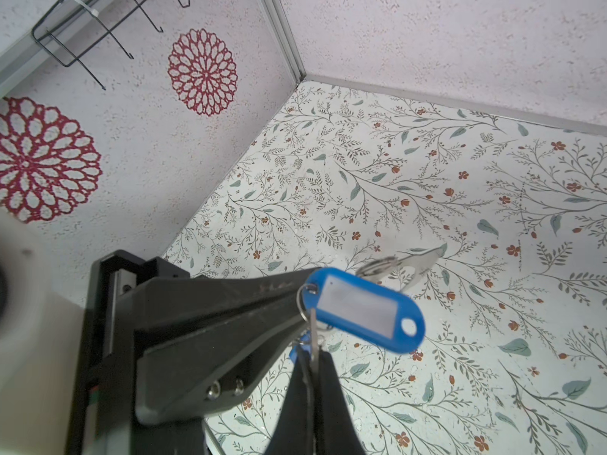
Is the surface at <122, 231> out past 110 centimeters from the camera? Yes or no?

no

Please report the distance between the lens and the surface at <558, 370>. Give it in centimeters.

~29.1 centimeters

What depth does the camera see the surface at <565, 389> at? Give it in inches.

~11.1 inches

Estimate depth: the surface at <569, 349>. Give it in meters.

~0.295 meters

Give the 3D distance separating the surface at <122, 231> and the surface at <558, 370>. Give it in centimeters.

~81.3 centimeters

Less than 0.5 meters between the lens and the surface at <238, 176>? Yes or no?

no

